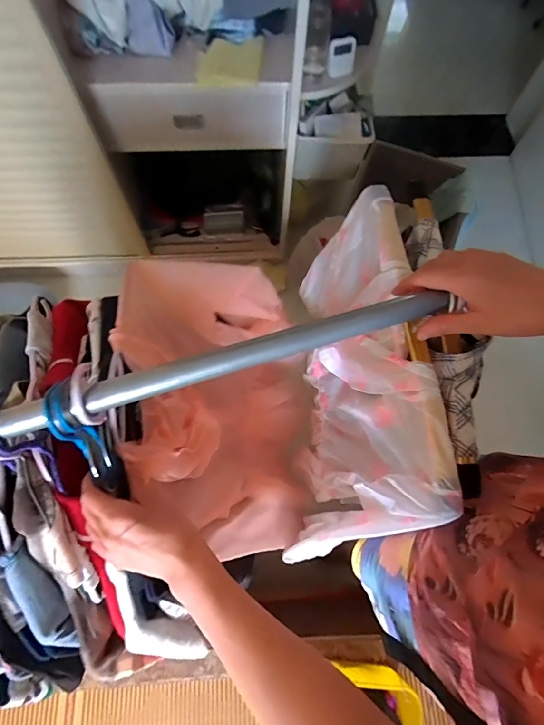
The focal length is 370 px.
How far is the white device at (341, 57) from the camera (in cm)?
100.8
